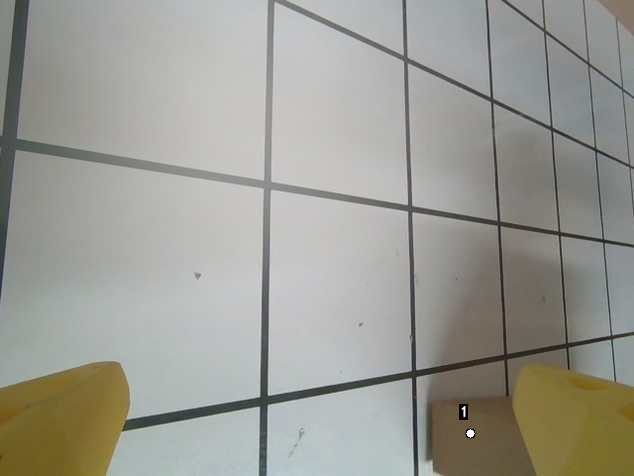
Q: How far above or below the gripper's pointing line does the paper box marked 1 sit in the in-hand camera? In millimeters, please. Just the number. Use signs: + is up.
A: -122
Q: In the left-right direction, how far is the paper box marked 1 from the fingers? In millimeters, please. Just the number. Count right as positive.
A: 85
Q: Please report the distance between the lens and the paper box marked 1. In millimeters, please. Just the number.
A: 219
